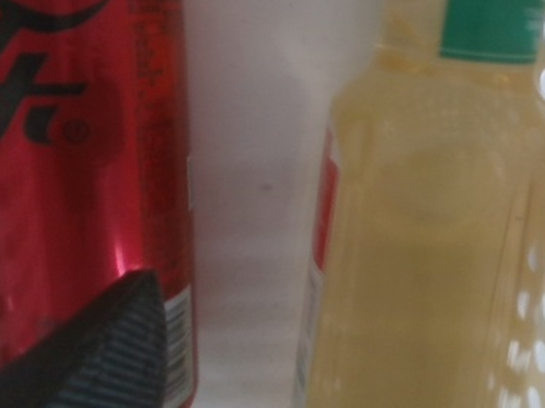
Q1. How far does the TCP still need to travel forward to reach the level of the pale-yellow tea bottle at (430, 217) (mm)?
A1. 35

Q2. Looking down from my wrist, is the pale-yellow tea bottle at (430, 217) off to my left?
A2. no

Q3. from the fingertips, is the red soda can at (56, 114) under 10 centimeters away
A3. yes

